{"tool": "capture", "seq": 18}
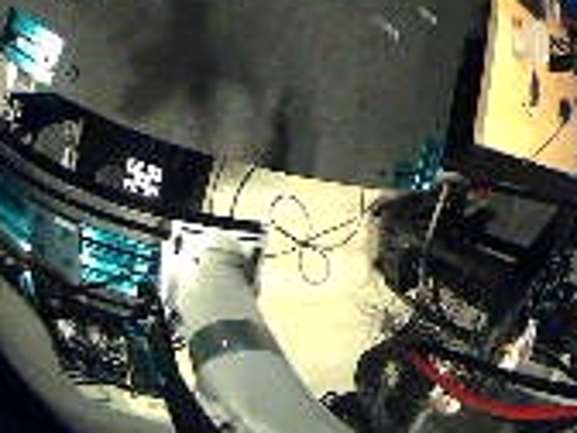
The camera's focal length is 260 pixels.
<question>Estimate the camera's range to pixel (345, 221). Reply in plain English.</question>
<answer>I'd say 143.8 centimeters.</answer>
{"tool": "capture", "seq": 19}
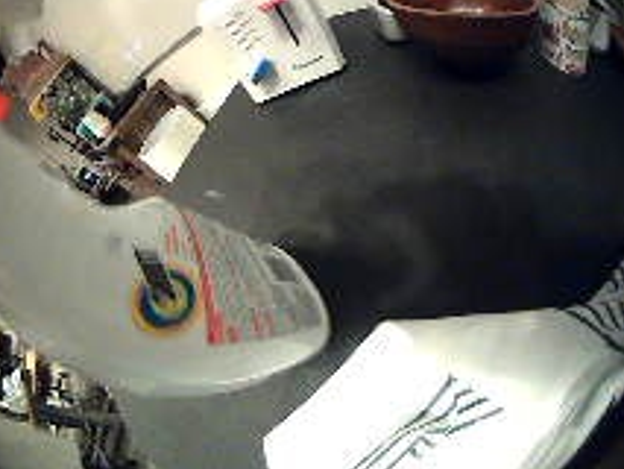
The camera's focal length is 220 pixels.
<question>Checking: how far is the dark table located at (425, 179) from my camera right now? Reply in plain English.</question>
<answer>It's roughly 17.9 centimeters from the lens.</answer>
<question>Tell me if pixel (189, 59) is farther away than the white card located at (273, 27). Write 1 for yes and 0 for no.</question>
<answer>1</answer>
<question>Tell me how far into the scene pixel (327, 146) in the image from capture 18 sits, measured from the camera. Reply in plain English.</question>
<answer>Approximately 30.1 centimeters.</answer>
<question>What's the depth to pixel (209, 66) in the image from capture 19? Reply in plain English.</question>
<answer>I'd estimate 66.0 centimeters.</answer>
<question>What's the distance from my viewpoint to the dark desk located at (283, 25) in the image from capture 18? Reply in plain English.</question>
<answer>Somewhere near 22.7 centimeters.</answer>
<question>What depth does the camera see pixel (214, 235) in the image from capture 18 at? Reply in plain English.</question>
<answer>The camera is 38.1 centimeters from pixel (214, 235) in the image from capture 18.</answer>
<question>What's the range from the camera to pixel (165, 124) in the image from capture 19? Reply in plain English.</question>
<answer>72.7 centimeters, roughly.</answer>
